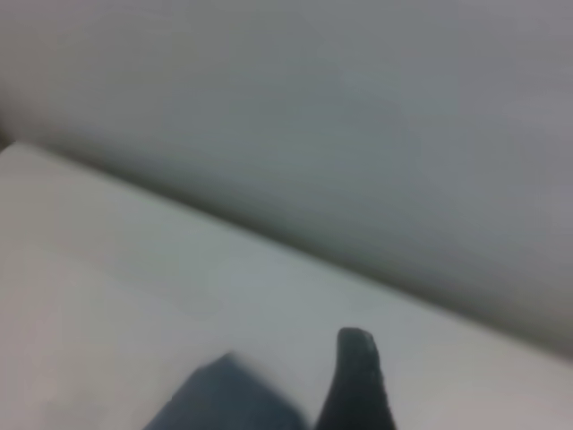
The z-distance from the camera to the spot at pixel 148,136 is 32.3 in.
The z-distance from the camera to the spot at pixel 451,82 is 19.6 in.
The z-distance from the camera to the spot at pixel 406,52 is 19.6 in.
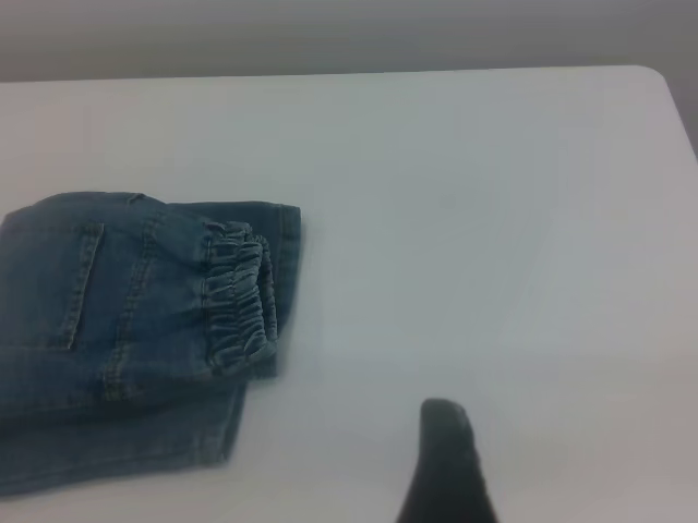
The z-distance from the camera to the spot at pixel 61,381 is 18.5 in.
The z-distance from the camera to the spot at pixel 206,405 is 18.5 in.
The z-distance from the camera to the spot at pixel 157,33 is 31.8 in.
